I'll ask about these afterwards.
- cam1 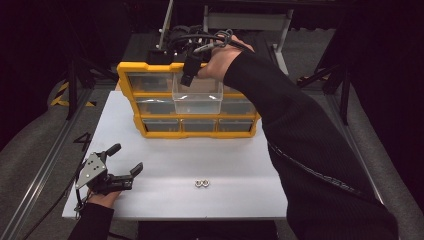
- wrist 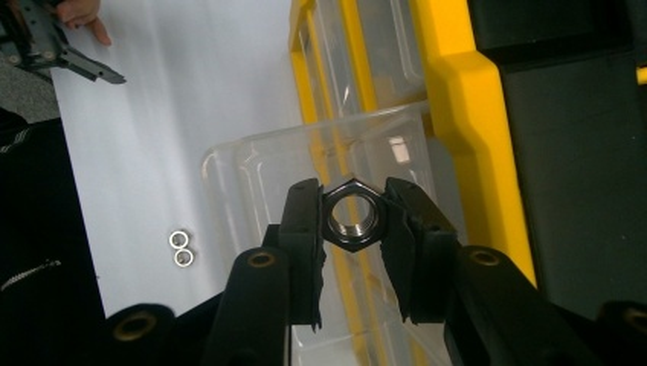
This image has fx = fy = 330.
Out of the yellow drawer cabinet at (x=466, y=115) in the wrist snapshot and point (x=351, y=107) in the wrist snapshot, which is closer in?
the yellow drawer cabinet at (x=466, y=115) in the wrist snapshot

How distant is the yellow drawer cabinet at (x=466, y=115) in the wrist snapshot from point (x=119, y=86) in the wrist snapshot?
about 0.397 meters

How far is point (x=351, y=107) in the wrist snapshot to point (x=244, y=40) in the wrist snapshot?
about 0.238 meters

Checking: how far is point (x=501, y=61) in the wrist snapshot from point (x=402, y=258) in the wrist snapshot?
about 0.070 meters

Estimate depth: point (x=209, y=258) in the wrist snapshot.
about 0.391 meters

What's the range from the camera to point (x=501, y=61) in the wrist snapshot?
about 0.104 meters

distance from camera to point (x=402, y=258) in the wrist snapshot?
about 0.087 meters

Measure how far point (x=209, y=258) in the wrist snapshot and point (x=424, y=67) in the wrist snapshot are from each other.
about 0.350 meters

